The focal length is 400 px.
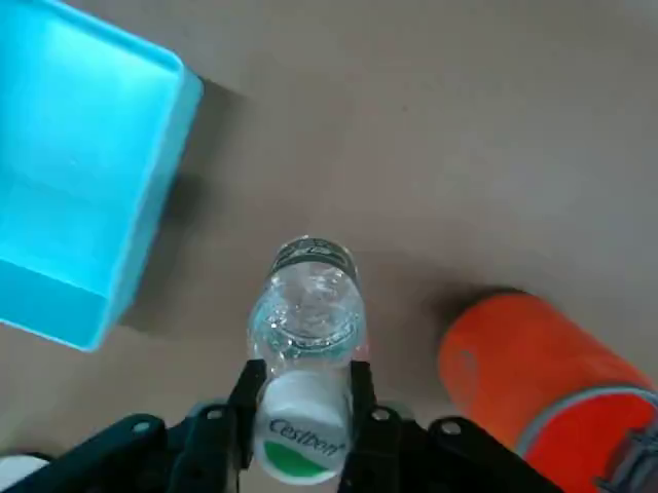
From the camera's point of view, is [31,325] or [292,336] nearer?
[292,336]

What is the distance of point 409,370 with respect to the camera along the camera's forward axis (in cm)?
56.3

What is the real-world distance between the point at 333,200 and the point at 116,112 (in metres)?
0.271

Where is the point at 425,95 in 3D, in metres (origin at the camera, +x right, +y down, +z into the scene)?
(0.110, -0.183, 0.463)

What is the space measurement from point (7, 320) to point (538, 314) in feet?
1.946

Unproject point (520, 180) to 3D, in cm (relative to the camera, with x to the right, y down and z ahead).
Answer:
(23.7, -9.0, 49.4)

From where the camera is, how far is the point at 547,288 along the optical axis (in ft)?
1.756

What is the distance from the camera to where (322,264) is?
0.196m

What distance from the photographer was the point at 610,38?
45.2cm

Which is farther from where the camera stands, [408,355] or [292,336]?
[408,355]

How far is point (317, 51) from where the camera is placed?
0.446 metres

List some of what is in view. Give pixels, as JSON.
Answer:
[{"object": "water bottle", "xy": [305, 308]}]

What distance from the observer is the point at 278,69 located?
0.450m

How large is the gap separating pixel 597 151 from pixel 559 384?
1.000 feet

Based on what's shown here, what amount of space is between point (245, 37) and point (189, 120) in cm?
11.1

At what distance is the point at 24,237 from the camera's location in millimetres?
493

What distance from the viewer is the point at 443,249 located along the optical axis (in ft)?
1.692

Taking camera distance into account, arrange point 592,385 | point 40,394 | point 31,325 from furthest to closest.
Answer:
point 40,394 > point 31,325 > point 592,385
